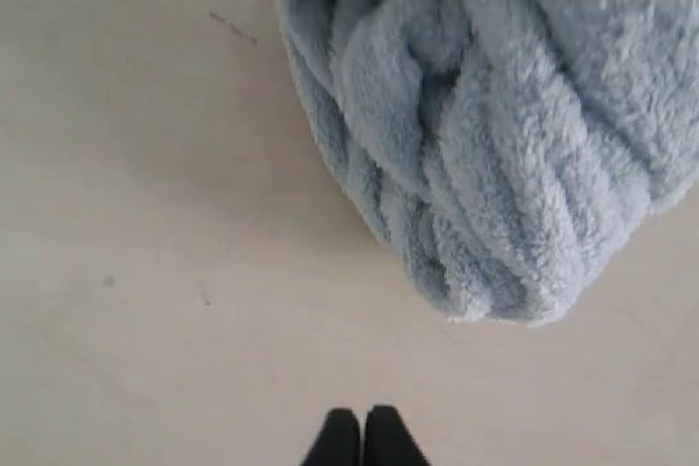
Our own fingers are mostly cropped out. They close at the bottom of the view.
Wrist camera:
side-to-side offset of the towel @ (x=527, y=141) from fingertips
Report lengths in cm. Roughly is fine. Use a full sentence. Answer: The left-right offset of the towel @ (x=527, y=141) with respect to the end effector is 4 cm to the right.
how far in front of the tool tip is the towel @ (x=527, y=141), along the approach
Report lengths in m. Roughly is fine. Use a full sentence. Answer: Counting only the direction the gripper points, the towel @ (x=527, y=141) is ahead of the jaw tips by 0.05 m.
